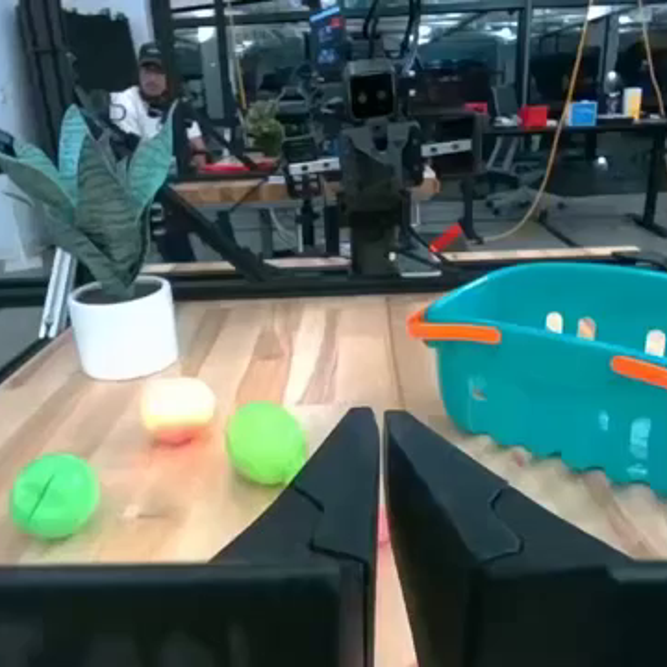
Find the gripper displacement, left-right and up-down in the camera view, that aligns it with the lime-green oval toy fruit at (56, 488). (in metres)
left by 0.172 m, then down by 0.147 m

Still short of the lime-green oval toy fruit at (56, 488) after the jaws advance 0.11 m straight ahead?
yes

